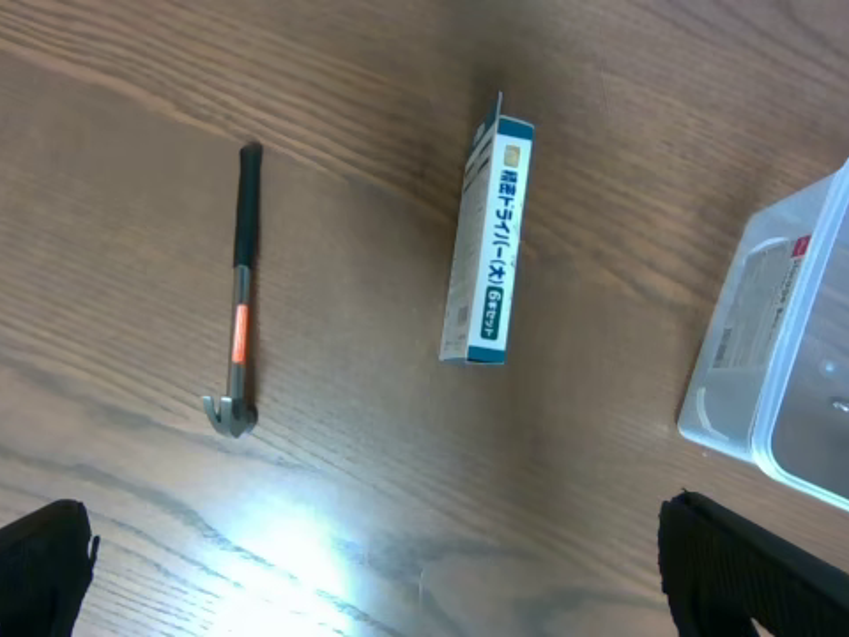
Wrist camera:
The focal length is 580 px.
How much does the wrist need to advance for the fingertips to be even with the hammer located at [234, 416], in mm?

192 mm

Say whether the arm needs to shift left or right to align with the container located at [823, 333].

Right

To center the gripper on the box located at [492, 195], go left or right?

Right

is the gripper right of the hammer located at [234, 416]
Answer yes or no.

Yes

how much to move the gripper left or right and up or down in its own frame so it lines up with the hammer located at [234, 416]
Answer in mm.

Left by 79 mm and down by 117 mm

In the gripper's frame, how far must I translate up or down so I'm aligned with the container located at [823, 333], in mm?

Down by 106 mm

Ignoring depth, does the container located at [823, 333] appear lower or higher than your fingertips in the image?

Higher

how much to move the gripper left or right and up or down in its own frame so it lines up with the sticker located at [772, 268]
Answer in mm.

Right by 233 mm and down by 49 mm

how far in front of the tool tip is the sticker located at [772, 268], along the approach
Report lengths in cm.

24.6 cm

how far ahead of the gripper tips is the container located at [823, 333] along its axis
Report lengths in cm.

27.2 cm

